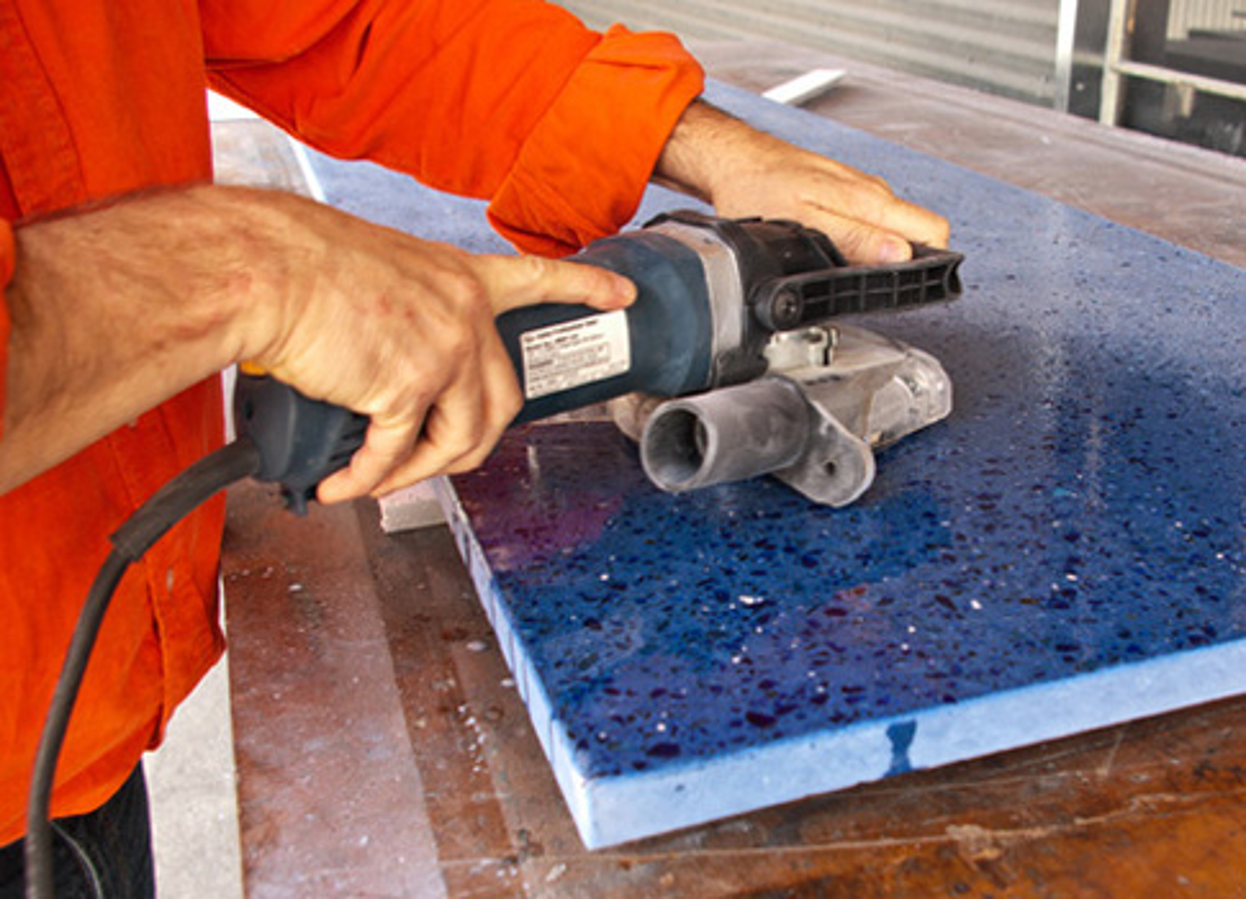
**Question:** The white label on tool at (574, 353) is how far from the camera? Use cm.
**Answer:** 85.1

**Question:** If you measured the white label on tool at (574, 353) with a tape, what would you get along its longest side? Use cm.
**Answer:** 4.9

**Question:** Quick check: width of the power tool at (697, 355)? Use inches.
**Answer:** 5.2

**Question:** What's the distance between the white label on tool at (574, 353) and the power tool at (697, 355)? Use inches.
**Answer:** 2.9

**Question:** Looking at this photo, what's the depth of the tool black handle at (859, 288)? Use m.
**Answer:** 0.928

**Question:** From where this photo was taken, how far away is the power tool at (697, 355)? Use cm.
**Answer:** 89.7

